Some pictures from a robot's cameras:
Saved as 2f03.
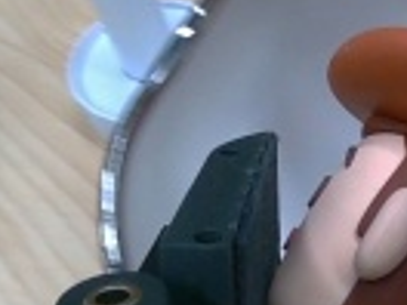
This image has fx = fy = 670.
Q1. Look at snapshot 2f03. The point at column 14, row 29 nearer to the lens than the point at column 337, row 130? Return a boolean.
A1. false

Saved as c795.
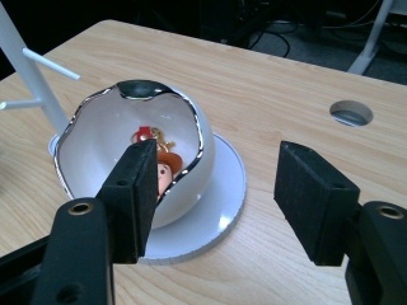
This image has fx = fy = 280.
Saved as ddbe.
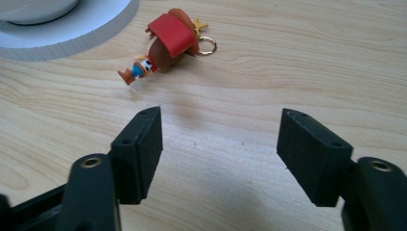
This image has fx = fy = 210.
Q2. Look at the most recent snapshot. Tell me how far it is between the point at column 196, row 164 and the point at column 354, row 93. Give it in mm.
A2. around 141 mm

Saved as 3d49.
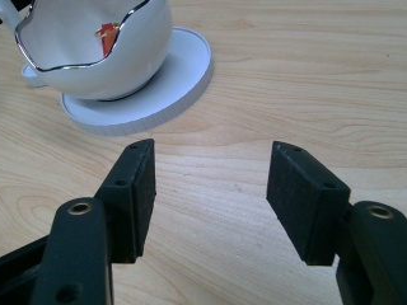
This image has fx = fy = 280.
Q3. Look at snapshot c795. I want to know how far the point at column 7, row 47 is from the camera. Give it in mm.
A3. around 240 mm

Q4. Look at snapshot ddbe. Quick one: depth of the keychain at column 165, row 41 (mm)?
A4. around 137 mm

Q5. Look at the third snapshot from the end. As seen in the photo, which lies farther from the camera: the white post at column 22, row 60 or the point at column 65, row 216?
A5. the white post at column 22, row 60

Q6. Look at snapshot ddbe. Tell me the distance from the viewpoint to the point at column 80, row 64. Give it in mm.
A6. around 188 mm

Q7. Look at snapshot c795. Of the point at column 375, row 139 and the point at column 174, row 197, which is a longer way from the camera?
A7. the point at column 375, row 139

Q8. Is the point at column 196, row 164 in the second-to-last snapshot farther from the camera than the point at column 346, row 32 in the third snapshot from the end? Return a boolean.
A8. false

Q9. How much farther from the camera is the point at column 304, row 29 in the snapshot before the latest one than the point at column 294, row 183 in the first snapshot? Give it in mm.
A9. 33 mm

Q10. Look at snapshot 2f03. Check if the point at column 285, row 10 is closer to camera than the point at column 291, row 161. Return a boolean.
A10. true

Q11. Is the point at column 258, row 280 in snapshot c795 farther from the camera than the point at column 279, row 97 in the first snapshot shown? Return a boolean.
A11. true

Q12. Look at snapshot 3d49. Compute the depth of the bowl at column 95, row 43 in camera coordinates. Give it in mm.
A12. around 299 mm

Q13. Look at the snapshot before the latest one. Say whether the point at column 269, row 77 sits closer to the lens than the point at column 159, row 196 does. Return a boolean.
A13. false

